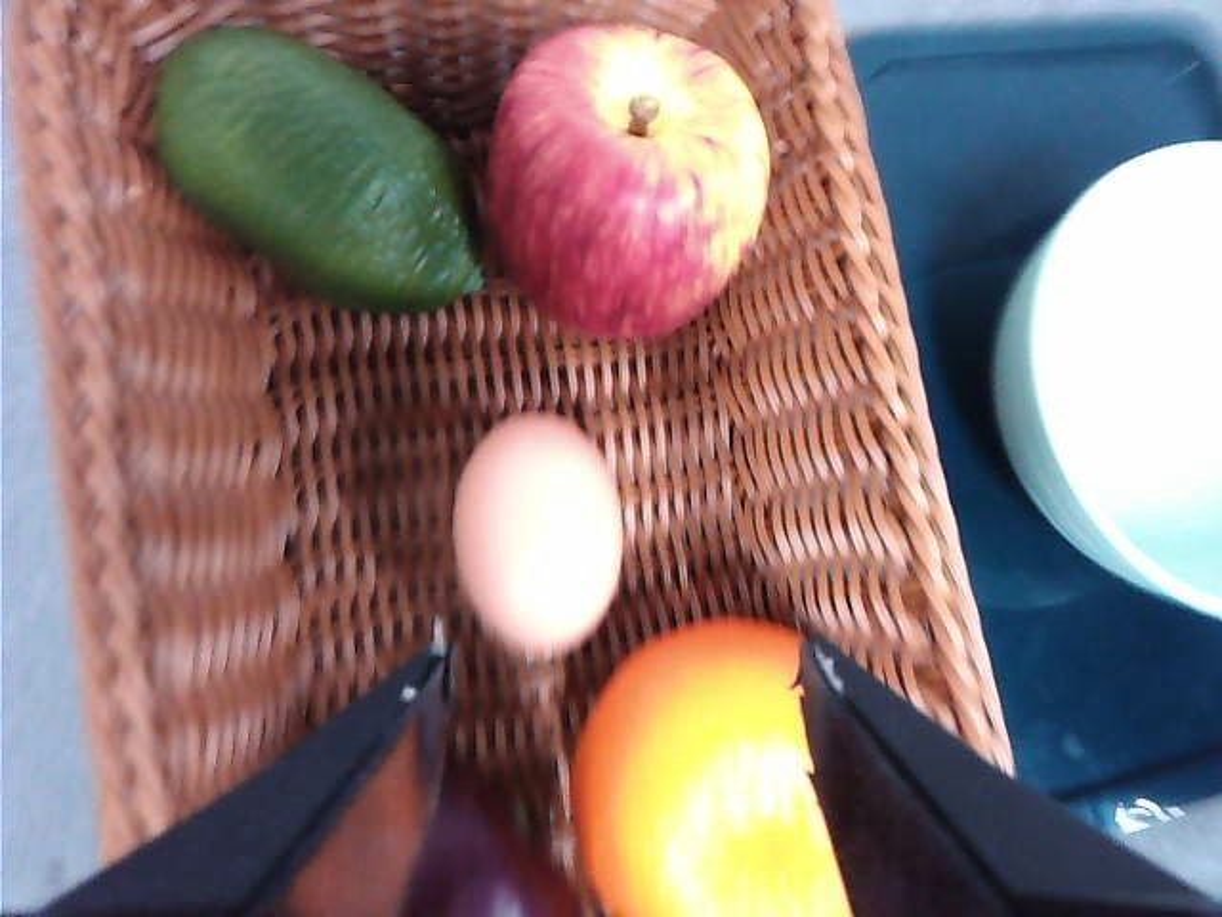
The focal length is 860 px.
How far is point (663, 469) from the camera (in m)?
0.260
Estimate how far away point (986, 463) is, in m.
0.292
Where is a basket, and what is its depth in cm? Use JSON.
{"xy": [264, 444], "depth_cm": 23.1}
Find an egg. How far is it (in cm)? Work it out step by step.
Pixel: (537, 501)
Edge pixels: (537, 413), (537, 654)
Size in pixels = 654 − 413 = 241 px
True size ≈ 6.1 cm
Depth = focal length × true size ÷ size in pixels = 860 × 6.1 ÷ 241 = 21.8 cm
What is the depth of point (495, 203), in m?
0.214
